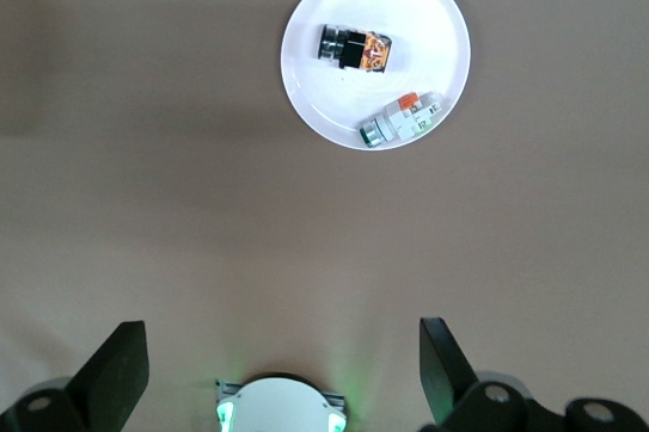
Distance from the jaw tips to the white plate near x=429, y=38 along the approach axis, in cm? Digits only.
31.0
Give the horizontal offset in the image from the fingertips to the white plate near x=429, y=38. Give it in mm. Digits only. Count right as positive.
+129
